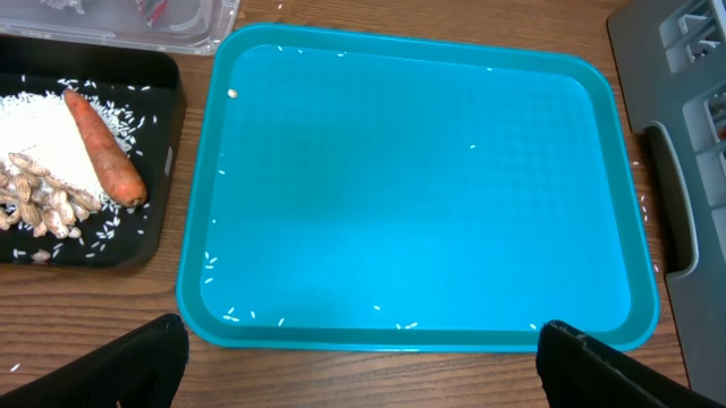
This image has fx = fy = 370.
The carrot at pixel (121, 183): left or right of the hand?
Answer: left
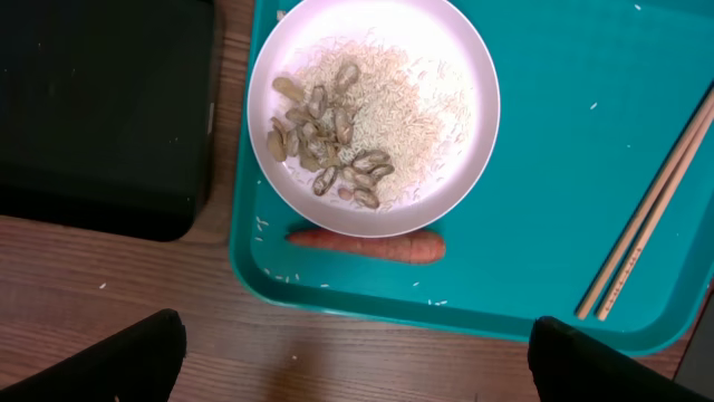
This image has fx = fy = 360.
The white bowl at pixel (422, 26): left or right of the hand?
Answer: right
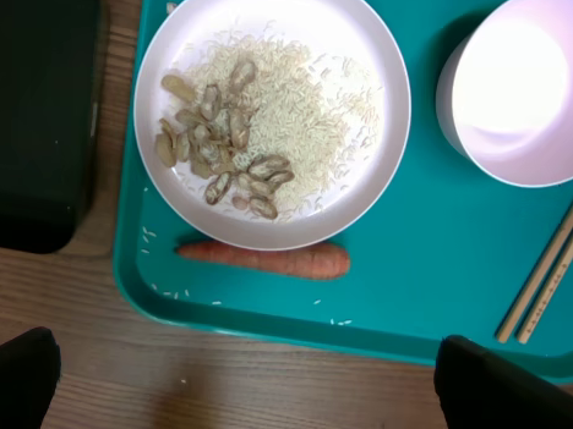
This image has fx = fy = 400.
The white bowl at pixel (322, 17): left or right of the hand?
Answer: right
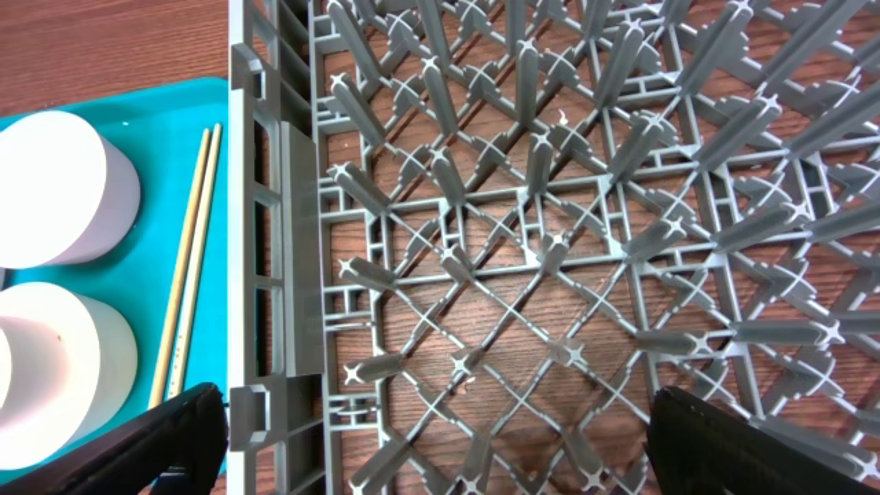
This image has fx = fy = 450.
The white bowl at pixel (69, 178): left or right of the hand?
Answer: left
